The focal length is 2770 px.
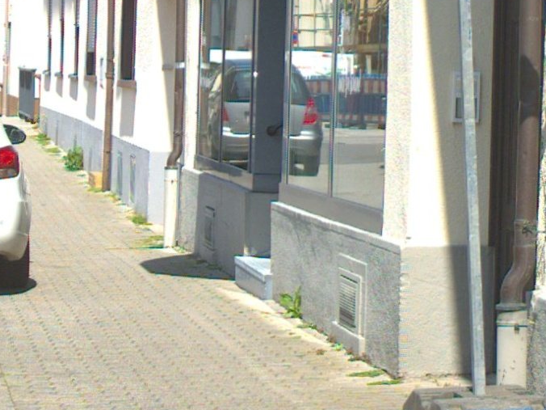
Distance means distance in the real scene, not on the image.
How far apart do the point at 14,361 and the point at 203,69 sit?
12526mm

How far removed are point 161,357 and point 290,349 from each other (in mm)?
745

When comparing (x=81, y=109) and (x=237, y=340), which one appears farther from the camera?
(x=81, y=109)

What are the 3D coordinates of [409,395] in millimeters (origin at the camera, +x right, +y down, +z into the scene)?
(638, 887, 13060)

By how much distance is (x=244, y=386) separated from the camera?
13744 mm

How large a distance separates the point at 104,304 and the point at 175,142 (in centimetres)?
891

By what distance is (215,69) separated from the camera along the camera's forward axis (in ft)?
78.1

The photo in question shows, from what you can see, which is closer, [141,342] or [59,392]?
[59,392]

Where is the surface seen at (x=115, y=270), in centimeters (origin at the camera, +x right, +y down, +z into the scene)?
(-122, 50, 2139)

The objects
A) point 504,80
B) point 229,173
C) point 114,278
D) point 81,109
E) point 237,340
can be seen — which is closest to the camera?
point 504,80

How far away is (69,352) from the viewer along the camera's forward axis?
604 inches

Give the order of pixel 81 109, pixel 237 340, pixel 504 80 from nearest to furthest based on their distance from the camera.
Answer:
pixel 504 80
pixel 237 340
pixel 81 109

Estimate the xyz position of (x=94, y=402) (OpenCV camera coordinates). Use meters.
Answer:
(-0.85, 0.93, 13.11)

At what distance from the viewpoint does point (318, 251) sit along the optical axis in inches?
671

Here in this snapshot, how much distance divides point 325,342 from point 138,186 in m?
16.2

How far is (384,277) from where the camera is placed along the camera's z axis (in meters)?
14.6

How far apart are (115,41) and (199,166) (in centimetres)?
945

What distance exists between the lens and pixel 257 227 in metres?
20.3

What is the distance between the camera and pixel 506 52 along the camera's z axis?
1336 cm

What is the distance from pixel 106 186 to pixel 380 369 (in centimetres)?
1937

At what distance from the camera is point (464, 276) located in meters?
13.4

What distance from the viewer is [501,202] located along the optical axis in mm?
13432

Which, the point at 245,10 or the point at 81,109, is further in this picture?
the point at 81,109
